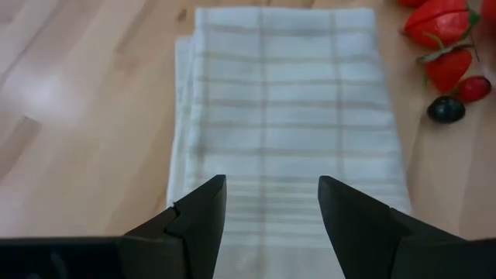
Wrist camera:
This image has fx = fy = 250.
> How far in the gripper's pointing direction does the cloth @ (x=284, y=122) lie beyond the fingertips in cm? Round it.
10cm
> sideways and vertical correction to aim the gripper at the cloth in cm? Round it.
Right 2cm, then up 0cm
